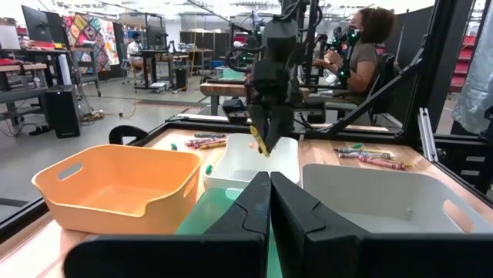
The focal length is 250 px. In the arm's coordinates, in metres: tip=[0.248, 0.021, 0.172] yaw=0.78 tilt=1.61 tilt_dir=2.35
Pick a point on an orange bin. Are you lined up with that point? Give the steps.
Orange bin: at (119, 189)
Spot straight below the gripper: below the picture
Offset right in the picture ≈ -0.239 m
Offset up in the picture ≈ 0.301 m
Picture right, in the arm's axes = (cos(yaw), sin(yaw)) = (cos(0.78), sin(0.78)) = (0.711, 0.703)
Picture up, in the arm's axes = (-sin(yaw), cos(yaw)) = (-0.703, 0.711)
Move = offset right × picture right + offset up × picture up = -0.239 × (0.711, 0.703) + 0.301 × (-0.703, 0.711) = (-0.382, 0.046) m
New position = tip + move = (0.248, 0.021) + (-0.382, 0.046) = (-0.134, 0.067) m
Distance to move = √((-0.382)² + 0.046²) = 0.385 m
Lined up (within 0.02 m)? 0.385 ≥ 0.02, so no
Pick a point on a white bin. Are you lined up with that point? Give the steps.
White bin: at (390, 201)
Spot straight below the gripper: below the picture
Offset right in the picture ≈ 0.221 m
Offset up in the picture ≈ 0.247 m
Picture right, in the arm's axes = (cos(yaw), sin(yaw)) = (cos(0.78), sin(0.78)) = (0.711, 0.703)
Picture up, in the arm's axes = (-sin(yaw), cos(yaw)) = (-0.703, 0.711)
Move = offset right × picture right + offset up × picture up = 0.221 × (0.711, 0.703) + 0.247 × (-0.703, 0.711) = (-0.017, 0.331) m
New position = tip + move = (0.248, 0.021) + (-0.017, 0.331) = (0.231, 0.352) m
Distance to move = √((-0.017)² + 0.331²) = 0.331 m
Lined up (within 0.02 m)? 0.331 ≥ 0.02, so no
